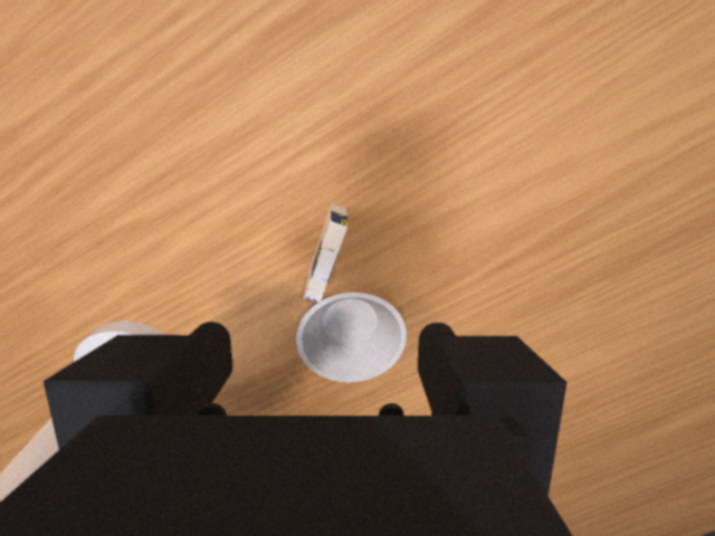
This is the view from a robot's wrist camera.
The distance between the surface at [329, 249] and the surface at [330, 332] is 0.11 meters.
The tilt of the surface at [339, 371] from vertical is 32 degrees.
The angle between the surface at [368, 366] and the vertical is 31 degrees.
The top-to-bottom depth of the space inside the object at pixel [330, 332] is 0.03 meters.
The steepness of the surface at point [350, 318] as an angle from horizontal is 0 degrees.
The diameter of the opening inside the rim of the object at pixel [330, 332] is 0.09 meters.
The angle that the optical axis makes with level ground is 64 degrees.
